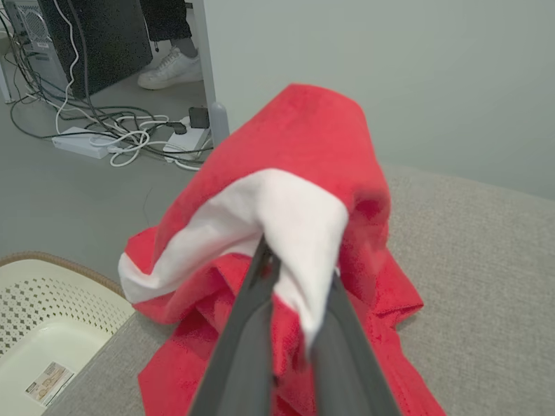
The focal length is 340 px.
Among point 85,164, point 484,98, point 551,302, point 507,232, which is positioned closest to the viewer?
point 551,302

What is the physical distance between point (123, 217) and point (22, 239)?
9.05 inches

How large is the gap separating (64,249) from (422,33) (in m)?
0.83

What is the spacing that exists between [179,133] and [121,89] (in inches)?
21.64

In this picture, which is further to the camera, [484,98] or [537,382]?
[484,98]

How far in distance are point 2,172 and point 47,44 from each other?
488 millimetres

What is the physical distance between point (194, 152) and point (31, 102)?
855 millimetres

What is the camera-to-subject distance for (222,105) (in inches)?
29.68

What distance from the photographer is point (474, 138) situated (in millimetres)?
535

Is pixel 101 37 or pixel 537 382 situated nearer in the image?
pixel 537 382

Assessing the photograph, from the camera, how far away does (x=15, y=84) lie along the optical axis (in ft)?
4.54

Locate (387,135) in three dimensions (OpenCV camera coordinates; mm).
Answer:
(198, -130, 607)

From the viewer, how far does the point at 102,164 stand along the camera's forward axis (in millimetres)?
1046

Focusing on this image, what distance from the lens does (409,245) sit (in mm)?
241

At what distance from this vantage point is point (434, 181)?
0.31 meters

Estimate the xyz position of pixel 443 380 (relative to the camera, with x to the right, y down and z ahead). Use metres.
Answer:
(0.083, 0.086, 0.164)

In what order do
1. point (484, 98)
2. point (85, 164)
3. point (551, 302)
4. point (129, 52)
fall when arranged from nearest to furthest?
point (551, 302) → point (484, 98) → point (85, 164) → point (129, 52)

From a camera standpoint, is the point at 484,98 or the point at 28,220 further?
the point at 28,220

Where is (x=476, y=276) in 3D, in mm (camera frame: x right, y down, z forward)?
(130, 45, 215)

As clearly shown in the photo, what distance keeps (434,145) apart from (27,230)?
922 mm

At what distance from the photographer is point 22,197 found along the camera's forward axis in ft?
3.10

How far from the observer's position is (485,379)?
0.16 metres

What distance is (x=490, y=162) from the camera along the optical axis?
54.4 cm
